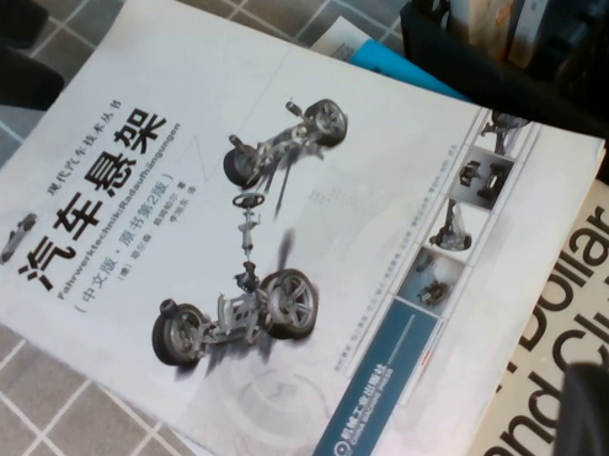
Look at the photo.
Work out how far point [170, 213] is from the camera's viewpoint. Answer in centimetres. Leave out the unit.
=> 36.0
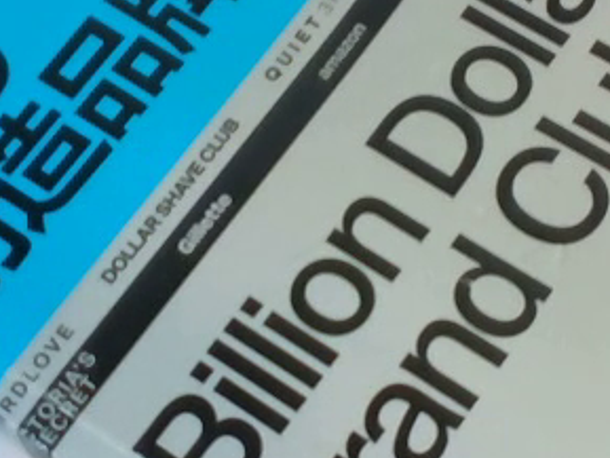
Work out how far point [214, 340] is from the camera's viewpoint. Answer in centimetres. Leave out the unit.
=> 25.6
